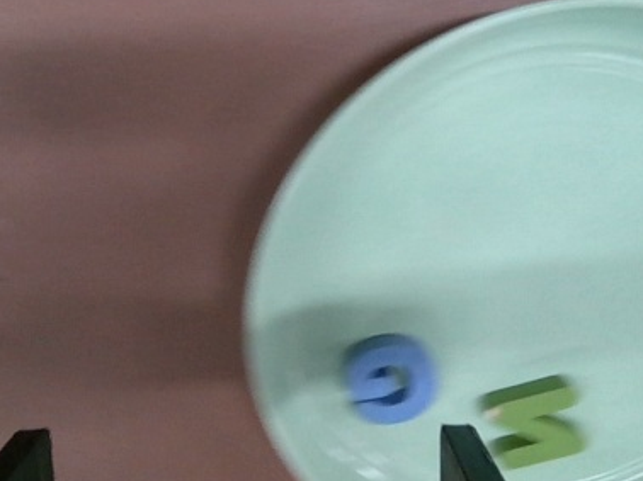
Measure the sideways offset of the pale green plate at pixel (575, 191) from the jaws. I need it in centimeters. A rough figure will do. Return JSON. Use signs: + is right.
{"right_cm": 10}

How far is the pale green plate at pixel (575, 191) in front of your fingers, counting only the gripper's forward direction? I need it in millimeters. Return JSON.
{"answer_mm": 53}

